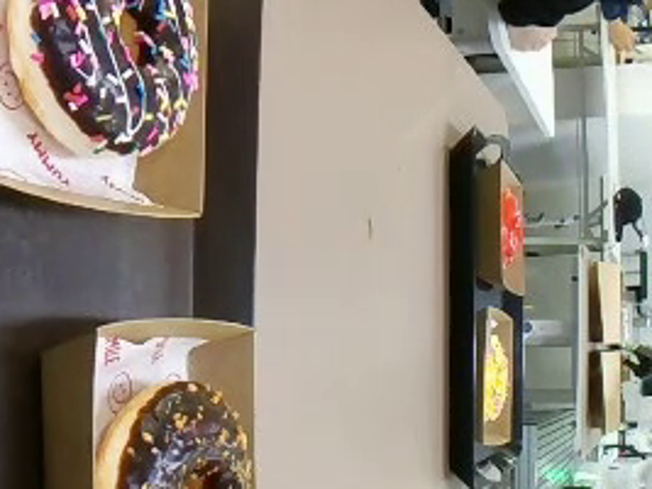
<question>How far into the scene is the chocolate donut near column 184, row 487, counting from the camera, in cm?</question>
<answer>35.5 cm</answer>
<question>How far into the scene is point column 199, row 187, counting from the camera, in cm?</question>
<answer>38.1 cm</answer>
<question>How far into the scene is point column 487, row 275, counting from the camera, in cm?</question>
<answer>91.5 cm</answer>
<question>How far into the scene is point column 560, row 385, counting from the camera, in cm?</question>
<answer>286.4 cm</answer>
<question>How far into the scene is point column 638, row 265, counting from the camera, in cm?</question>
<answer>433.2 cm</answer>
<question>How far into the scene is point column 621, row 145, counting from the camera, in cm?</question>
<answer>451.4 cm</answer>
